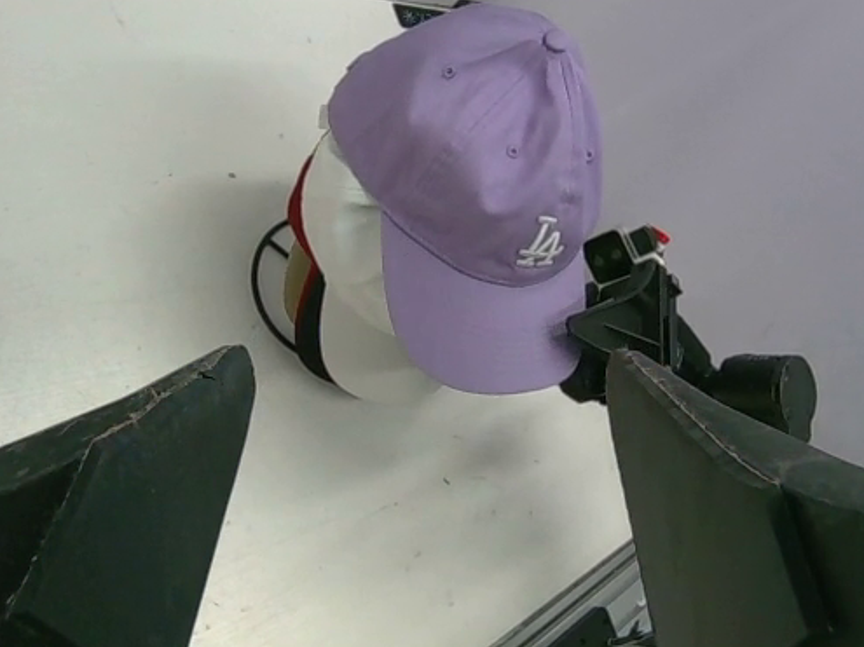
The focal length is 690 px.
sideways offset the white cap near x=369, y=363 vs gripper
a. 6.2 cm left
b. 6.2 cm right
a
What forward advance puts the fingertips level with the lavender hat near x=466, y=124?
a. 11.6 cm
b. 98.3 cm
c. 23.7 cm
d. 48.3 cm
c
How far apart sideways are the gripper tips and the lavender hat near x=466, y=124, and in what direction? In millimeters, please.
13 mm right
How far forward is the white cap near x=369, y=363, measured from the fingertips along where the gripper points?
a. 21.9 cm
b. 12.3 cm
a
